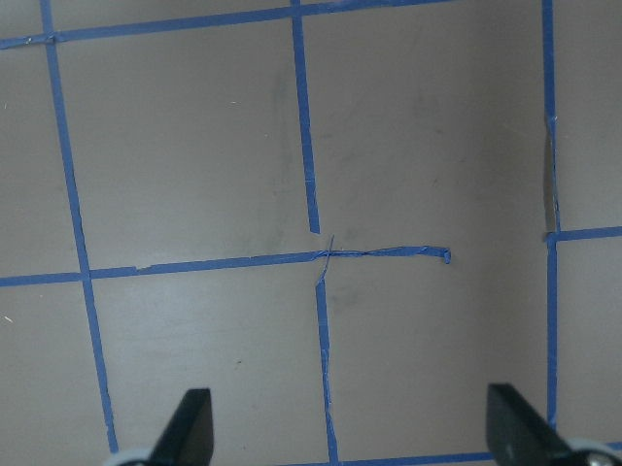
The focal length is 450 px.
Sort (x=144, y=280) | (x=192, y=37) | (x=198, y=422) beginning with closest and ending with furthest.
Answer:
(x=198, y=422)
(x=192, y=37)
(x=144, y=280)

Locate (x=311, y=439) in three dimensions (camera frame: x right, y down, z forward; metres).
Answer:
(-0.001, 0.225, 0.496)

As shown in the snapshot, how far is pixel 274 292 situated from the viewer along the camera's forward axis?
471mm

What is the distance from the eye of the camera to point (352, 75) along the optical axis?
43.4 cm

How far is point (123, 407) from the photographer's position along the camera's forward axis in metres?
0.496

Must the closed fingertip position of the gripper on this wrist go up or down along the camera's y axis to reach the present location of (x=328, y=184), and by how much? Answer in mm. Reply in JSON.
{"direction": "up", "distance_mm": 108}

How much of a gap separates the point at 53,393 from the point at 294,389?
10.50 inches

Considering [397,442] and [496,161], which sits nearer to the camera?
[496,161]

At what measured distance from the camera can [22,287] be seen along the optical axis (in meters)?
0.478

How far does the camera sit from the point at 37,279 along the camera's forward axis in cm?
47.6

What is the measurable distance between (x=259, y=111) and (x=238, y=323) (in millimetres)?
220

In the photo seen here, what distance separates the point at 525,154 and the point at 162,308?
400mm

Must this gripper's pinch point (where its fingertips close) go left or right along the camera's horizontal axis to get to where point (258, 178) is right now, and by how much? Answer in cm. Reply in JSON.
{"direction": "left", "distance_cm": 6.7}

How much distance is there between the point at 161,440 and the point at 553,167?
444mm

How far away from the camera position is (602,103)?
16.98 inches

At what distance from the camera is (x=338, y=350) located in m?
0.479

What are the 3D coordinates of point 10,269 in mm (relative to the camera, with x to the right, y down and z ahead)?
(-319, 37, 475)

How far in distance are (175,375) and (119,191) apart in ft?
0.670

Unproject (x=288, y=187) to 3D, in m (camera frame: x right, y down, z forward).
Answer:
(-0.024, -0.047, 0.453)

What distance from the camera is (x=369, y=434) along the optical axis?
1.617 ft

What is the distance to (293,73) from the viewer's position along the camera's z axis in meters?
0.436

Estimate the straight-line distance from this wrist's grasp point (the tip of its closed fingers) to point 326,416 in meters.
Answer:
0.359

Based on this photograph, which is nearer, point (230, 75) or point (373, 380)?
point (230, 75)

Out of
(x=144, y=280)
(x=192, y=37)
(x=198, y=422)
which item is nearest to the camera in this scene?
(x=198, y=422)

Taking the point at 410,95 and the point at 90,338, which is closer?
the point at 410,95

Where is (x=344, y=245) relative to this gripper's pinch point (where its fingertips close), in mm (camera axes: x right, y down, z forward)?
(21, -47, 301)

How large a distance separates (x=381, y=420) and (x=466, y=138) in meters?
0.310
